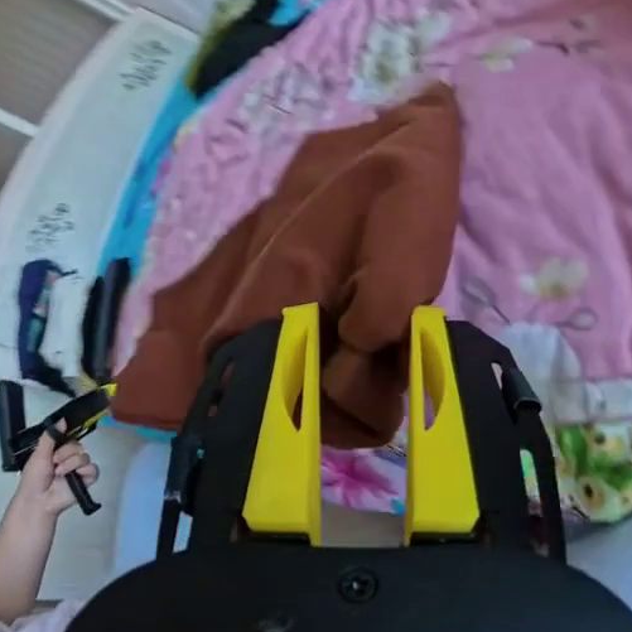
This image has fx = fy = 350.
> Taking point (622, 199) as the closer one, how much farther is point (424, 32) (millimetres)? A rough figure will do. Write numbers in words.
one hundred eighty-two millimetres
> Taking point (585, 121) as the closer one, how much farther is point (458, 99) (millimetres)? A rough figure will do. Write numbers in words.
ninety-one millimetres
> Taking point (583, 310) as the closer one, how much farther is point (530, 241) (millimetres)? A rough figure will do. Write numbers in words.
thirty-one millimetres
